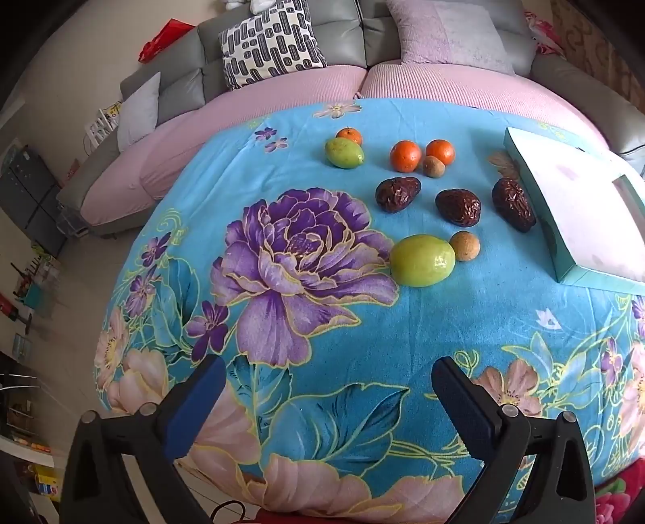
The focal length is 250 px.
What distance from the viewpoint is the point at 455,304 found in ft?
0.620

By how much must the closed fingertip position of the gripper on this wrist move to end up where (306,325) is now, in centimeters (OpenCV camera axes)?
(-1.8, 0.2, 8.9)

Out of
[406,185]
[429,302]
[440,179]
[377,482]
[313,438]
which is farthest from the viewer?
[440,179]

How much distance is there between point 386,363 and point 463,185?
8.83 inches

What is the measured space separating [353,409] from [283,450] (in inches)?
2.73

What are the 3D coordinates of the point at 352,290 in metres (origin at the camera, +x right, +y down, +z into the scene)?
(0.023, 0.006, 0.223)

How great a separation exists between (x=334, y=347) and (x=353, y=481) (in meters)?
0.114

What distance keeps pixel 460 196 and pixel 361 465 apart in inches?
9.71

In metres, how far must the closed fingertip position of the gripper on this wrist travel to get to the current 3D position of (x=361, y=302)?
0.092

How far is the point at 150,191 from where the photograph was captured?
2.500 ft

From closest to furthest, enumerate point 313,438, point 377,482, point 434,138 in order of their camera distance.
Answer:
point 377,482, point 313,438, point 434,138

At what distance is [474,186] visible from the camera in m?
0.242

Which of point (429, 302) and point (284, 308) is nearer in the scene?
point (429, 302)

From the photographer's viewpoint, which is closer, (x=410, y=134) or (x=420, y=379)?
(x=420, y=379)

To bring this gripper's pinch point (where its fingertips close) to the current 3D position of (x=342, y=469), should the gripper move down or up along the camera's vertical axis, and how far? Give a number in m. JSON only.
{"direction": "down", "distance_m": 0.105}

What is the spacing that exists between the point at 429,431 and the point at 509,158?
34.9 centimetres

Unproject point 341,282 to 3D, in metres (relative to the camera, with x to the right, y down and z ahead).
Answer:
(0.014, -0.001, 0.230)

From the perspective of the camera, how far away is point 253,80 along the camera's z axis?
66.6 cm

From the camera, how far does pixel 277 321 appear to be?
22.9 centimetres

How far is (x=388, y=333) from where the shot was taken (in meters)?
0.197

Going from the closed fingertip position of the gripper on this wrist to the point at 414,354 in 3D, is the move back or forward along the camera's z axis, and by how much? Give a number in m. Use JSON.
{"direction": "forward", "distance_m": 0.050}

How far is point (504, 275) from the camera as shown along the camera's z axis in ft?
0.605

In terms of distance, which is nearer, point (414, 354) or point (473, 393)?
point (473, 393)

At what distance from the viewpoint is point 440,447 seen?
13.6 cm

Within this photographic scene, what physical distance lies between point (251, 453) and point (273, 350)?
3.90 inches

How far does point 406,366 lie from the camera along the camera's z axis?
0.584ft

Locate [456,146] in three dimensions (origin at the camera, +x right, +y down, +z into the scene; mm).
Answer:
(189, -202, 285)
